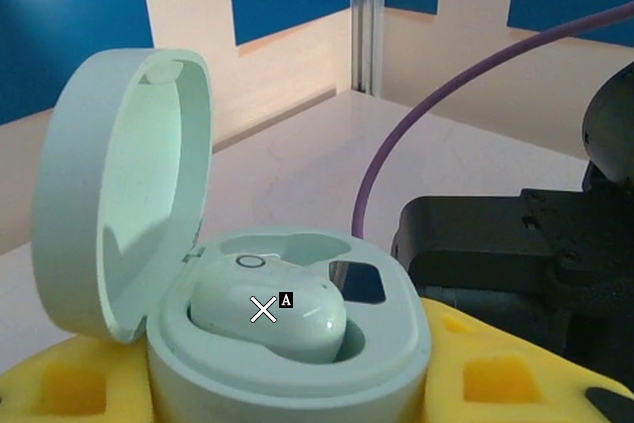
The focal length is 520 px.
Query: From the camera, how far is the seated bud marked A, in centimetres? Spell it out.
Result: six centimetres
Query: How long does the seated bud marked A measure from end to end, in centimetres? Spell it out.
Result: two centimetres
